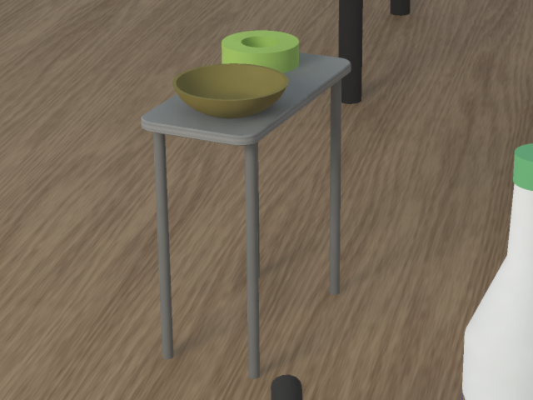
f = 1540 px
Compute the depth of the bowl at (230, 87) in camera coordinates. In meters, please. Digits only.
Answer:
1.21
camera to the spot at pixel (314, 205) distance pls
In meters, please. Digits only.
Answer:
1.55
Determine the distance from the bowl at (230, 87) to the spot at pixel (231, 243). In meters, please. Digits only.
Answer:
0.29
The spot at pixel (21, 60) or the spot at pixel (228, 72): which one is nearer the camera?
Answer:
spot at pixel (228, 72)
